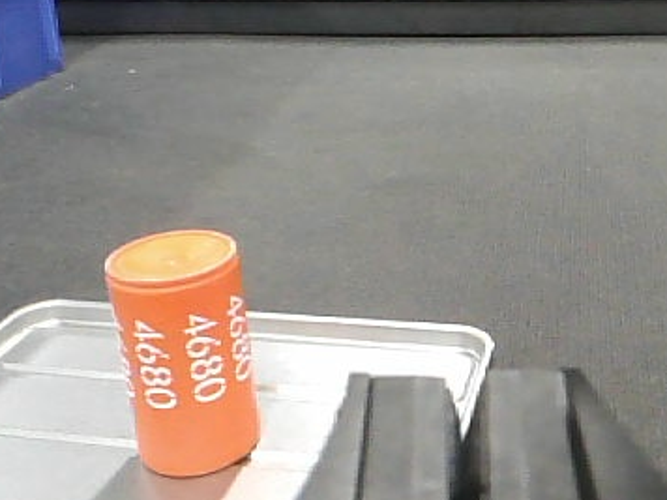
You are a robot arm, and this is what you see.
how long is the cylinder located at (184, 352)
[A] 3.5 inches
[B] 2.5 inches

A

Give your best guess for how wide the cylinder located at (184, 352) is.
[A] 3.4 inches
[B] 1.7 inches

B

i need the depth for the cylinder located at (184, 352)
[A] 5.8 inches
[B] 2.7 inches
[C] 12.7 inches
[D] 1.2 inches

C

